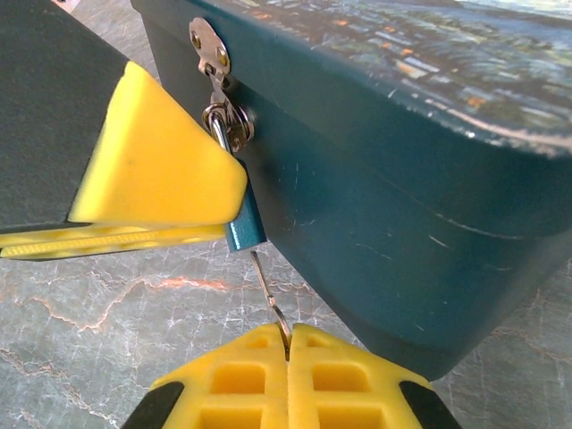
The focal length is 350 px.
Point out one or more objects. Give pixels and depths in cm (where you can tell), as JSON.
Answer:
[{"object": "table", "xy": [106, 295], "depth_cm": 24.5}, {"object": "key", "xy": [271, 300]}, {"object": "box", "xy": [401, 224], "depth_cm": 6.6}, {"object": "padlock", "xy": [247, 231], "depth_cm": 9.6}]

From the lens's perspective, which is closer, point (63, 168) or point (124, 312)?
point (63, 168)

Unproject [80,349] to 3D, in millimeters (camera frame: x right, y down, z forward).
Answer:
(-141, 93, 233)

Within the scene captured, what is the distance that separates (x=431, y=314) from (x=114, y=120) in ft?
0.25

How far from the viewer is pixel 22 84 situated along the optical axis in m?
0.06

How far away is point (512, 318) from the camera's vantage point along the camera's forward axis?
138 millimetres

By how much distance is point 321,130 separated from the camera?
0.07m

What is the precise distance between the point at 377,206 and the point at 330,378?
1.45 inches

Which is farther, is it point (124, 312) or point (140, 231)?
point (124, 312)

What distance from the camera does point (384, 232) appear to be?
7.1cm

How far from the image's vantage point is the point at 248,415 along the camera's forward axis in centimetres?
5.9

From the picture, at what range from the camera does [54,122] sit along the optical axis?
0.07 m

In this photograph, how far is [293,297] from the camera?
0.600 ft

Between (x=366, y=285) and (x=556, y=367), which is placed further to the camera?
(x=556, y=367)

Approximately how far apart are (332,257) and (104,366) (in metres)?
0.20

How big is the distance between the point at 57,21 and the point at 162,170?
34 millimetres

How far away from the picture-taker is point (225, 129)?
9.4 cm

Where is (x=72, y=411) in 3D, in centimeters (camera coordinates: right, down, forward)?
(-13.4, 12.3, 21.3)
